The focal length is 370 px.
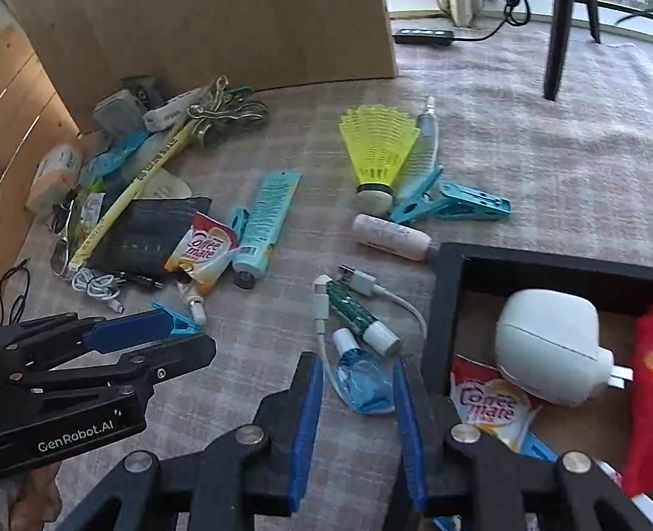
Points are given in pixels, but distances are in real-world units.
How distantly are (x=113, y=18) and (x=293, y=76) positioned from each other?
261mm

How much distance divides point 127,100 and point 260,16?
0.707ft

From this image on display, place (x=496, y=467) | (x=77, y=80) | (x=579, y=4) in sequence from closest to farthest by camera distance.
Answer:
(x=496, y=467)
(x=579, y=4)
(x=77, y=80)

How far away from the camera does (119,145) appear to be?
0.45 m

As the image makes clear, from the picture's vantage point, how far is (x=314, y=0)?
0.954ft

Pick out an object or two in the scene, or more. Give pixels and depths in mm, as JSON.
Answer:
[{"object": "small blue bottle", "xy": [365, 378], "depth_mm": 215}, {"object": "white plug adapter", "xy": [549, 347], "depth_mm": 153}]

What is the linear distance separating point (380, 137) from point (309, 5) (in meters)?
0.17

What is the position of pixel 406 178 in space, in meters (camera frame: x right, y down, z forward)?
(0.060, -0.067, 0.275)

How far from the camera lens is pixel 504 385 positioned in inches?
7.79

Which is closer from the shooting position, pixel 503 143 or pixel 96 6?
pixel 503 143

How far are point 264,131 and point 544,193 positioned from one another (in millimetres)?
270

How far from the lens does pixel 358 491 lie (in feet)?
0.65

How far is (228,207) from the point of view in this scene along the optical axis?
33.0 cm

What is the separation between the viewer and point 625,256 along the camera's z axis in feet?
0.66

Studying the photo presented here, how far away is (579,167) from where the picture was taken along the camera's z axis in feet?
0.79

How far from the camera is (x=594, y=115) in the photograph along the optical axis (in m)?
0.26

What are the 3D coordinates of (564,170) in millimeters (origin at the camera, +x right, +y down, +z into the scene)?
(186, -76, 245)

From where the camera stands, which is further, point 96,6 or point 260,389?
point 96,6
